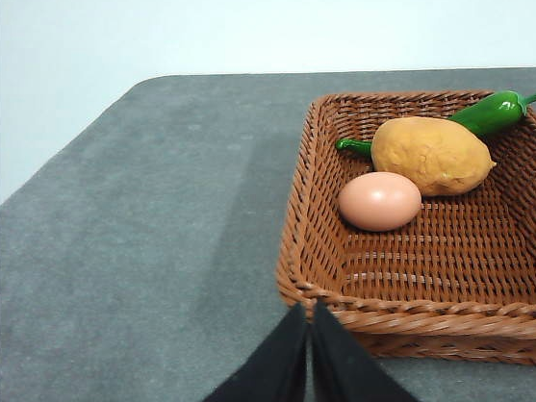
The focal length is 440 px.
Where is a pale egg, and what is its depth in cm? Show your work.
Position in the image: (379, 200)
Opposite edges: (338, 201), (421, 201)
Apparent size = 421 − 338 = 83 px
Actual size ≈ 5.9 cm
Depth = focal length × actual size ÷ apparent size = 440 × 5.9 ÷ 83 = 31.3 cm
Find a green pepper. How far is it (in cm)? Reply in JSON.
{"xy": [495, 112], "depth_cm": 36.8}
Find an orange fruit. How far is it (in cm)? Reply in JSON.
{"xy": [432, 154], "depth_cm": 32.5}
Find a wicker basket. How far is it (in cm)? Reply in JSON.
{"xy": [446, 258], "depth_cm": 30.0}
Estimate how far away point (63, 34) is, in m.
0.675
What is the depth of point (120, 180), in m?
0.422
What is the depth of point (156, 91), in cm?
65.8
